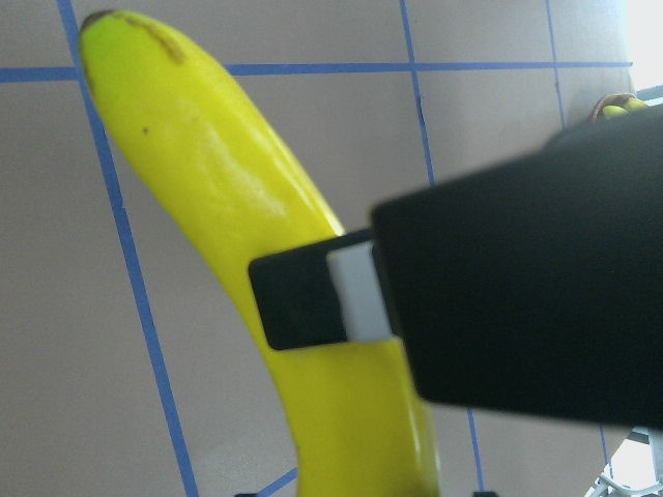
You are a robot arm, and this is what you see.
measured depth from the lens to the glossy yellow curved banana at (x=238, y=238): 114 millimetres
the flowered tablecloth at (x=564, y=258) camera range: flowered tablecloth not visible
